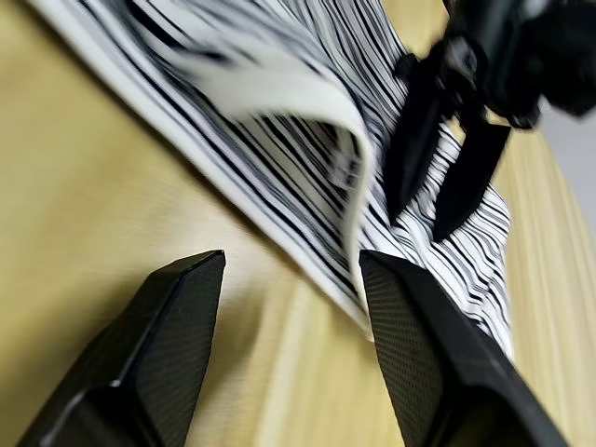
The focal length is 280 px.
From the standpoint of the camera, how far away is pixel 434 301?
0.206 ft

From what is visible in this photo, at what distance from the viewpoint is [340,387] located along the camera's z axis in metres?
0.140

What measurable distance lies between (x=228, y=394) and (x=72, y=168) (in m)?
0.097

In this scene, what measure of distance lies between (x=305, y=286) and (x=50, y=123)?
0.115 metres

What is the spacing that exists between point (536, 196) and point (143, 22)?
22.14 inches

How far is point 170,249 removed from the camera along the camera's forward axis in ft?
0.349

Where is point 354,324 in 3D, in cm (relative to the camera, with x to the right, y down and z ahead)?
(3.1, 4.5, 15.1)

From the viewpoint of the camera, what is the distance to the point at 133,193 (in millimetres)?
103

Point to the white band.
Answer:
(280, 93)

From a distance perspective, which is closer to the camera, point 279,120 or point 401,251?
point 279,120

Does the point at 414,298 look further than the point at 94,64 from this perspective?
No

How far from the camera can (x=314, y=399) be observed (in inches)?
5.12

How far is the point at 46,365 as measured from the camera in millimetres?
79

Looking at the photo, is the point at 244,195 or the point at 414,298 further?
the point at 244,195

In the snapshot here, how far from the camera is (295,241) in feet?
0.446

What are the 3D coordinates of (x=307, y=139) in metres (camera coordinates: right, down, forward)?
(0.006, -0.050, 0.139)

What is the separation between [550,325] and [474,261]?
20.4cm

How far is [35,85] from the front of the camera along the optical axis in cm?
9.2
